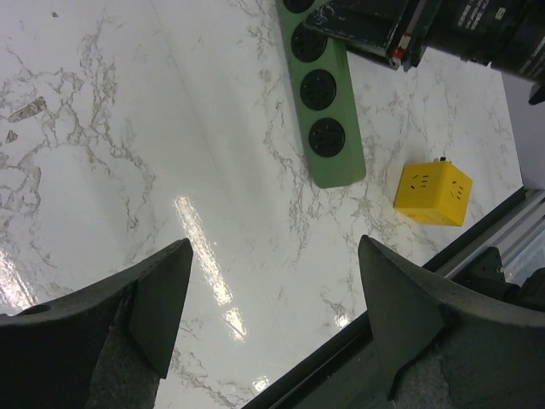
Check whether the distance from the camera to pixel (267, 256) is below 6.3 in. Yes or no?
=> No
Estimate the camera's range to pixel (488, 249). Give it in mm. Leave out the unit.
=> 515
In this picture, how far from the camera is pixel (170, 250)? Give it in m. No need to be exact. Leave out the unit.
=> 0.13
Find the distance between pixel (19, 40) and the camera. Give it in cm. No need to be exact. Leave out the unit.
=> 23
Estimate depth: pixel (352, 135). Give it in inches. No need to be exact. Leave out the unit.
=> 12
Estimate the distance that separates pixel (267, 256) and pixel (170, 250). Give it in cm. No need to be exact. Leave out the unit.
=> 20
